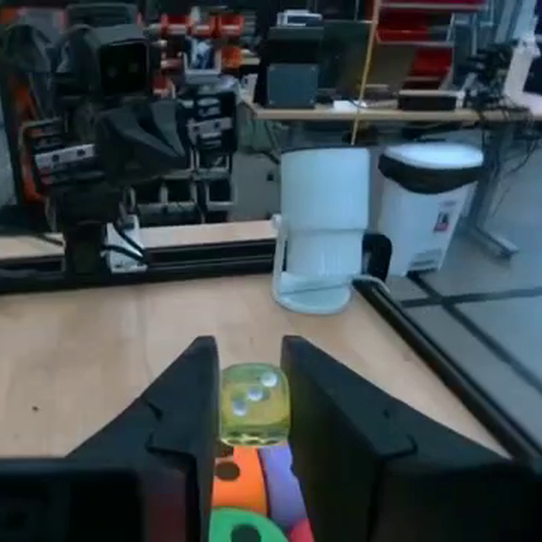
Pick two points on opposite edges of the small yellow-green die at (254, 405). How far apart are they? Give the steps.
True size ≈ 1.7 cm
Opposite edges: (254, 363), (254, 446)
Apparent size = 446 - 363 = 83 px
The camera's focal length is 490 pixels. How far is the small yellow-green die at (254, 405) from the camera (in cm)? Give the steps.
Depth = focal length · true size / apparent size = 490 · 1.7 / 83 = 10.0 cm
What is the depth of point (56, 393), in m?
0.480
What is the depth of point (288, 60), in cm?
208.9
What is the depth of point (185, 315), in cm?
60.0
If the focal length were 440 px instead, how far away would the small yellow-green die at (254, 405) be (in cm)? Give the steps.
Depth = focal length · true size / apparent size = 440 · 1.7 / 83 = 9.0 cm
